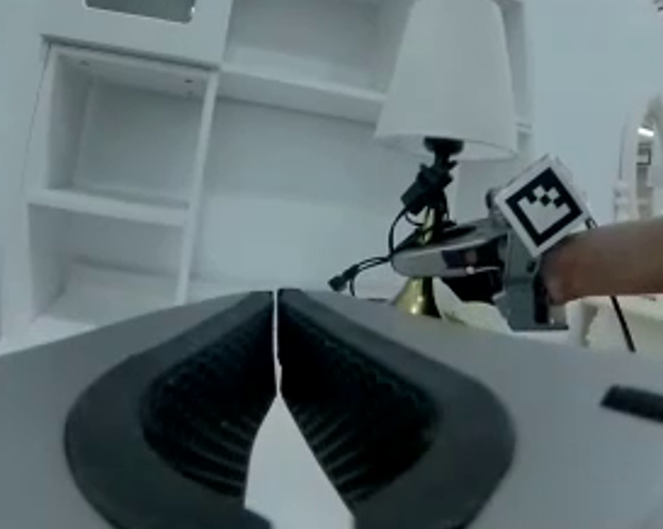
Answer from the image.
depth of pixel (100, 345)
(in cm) ~8.0 centimetres
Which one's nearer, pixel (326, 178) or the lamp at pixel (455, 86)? the lamp at pixel (455, 86)
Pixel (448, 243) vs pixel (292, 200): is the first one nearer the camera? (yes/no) yes
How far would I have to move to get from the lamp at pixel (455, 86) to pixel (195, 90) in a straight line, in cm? ~49.8 centimetres
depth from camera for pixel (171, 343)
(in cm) ~8.5 centimetres
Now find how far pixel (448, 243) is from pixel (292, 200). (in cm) ~56.9 centimetres
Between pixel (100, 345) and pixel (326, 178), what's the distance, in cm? ~85.4 centimetres
